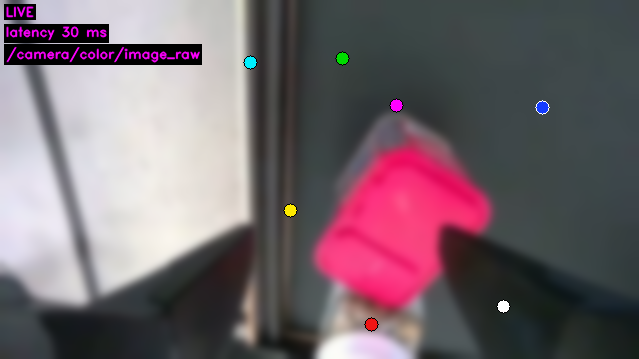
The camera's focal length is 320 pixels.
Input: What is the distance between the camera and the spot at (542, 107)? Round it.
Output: Approximately 7 inches
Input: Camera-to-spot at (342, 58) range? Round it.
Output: Approximately 7 inches
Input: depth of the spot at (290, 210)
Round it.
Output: Approximately 9 inches
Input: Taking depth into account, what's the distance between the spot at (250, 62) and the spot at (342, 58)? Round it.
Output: Approximately 2 inches
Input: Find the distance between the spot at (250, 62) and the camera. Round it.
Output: Approximately 7 inches
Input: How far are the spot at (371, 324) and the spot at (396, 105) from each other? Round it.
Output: Approximately 5 inches
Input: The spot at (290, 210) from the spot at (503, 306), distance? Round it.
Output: Approximately 6 inches
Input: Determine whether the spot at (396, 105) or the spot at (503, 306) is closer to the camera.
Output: The spot at (503, 306)
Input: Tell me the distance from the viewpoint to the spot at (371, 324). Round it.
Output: Approximately 5 inches
